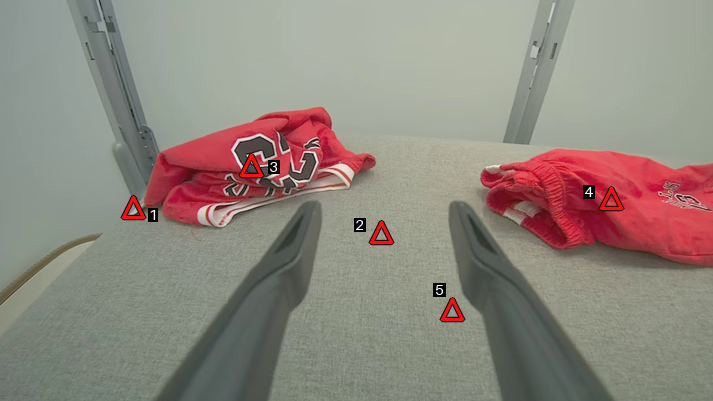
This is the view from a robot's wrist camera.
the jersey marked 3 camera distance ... 12.5 inches
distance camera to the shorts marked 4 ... 10.4 inches
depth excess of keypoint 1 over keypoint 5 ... 23.2 inches
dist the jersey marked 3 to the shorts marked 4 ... 13.1 inches
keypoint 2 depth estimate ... 12.3 inches
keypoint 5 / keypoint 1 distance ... 34.4 inches
